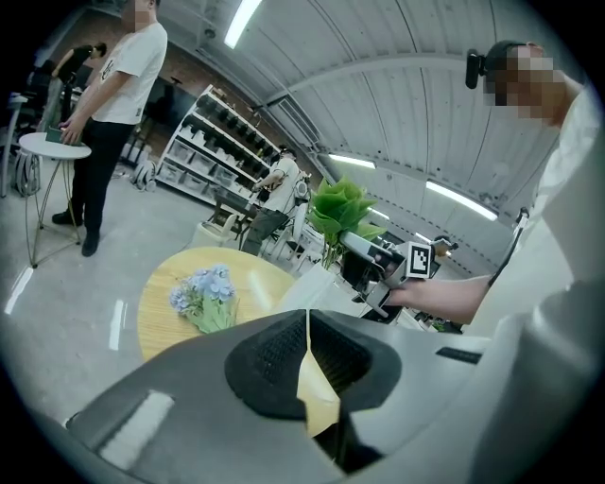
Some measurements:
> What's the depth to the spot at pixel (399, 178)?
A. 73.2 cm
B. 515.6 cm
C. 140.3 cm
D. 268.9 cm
D
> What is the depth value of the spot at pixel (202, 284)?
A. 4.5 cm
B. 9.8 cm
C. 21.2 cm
C
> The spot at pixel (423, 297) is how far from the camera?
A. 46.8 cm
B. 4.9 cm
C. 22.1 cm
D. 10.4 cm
C
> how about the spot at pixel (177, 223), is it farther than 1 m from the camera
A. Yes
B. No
A
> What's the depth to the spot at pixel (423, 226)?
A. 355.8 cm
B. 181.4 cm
A
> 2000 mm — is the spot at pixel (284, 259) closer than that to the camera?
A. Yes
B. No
B
